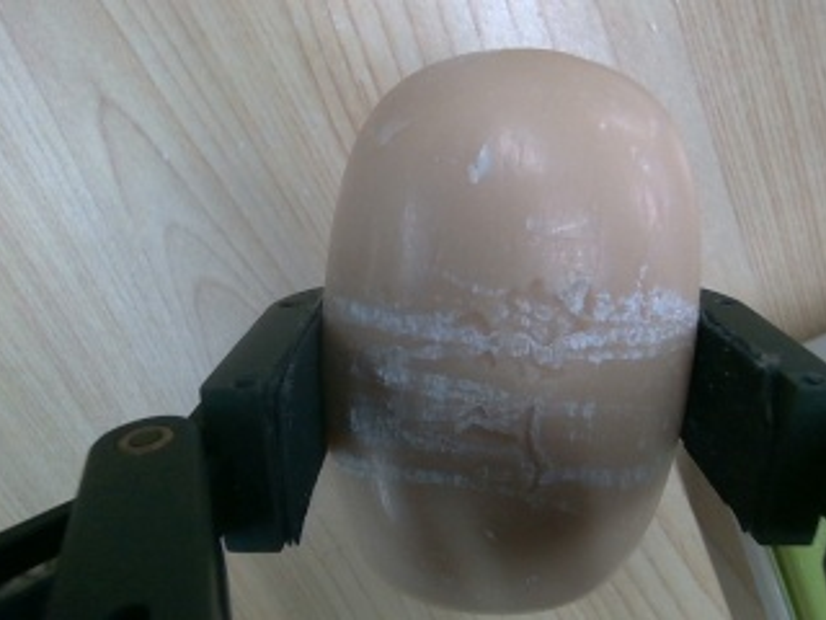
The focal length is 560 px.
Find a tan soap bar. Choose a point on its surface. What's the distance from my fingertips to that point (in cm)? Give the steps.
Where the fingertips would meet: at (513, 342), depth ≈ 11.2 cm
Tan soap bar: at (512, 275), depth ≈ 6.1 cm
Forward = object depth - fingertip depth = 6.1 - 11.2 = -5.1 cm
Right of the fingertips ≈ -0.4 cm
Down from the fingertips ≈ -1.0 cm
Distance = √(forward² + right² + down²) = √((-5.1)² + (-0.4)² + (-1.0)²) = 5.2 cm
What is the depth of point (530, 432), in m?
0.066
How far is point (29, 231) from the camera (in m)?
0.133
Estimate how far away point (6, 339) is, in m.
0.139
